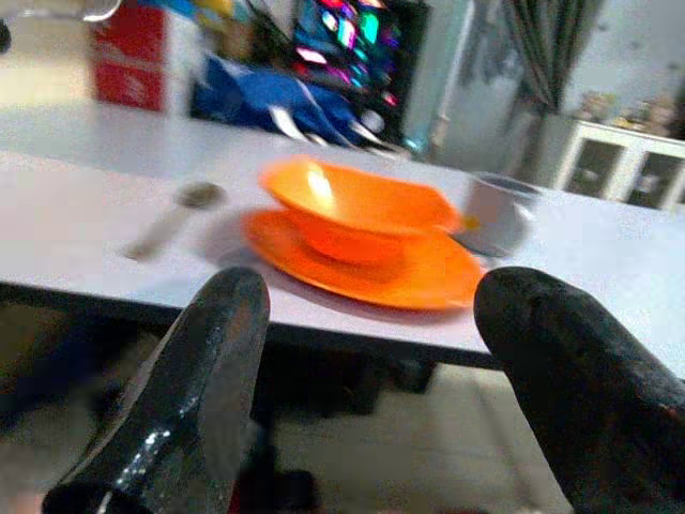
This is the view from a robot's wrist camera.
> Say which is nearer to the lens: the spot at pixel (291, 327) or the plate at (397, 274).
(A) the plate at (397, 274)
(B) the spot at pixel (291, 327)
B
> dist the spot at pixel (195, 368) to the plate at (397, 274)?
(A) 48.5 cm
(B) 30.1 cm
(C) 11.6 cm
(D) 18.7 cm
B
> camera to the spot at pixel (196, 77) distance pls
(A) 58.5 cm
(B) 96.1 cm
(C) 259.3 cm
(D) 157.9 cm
B
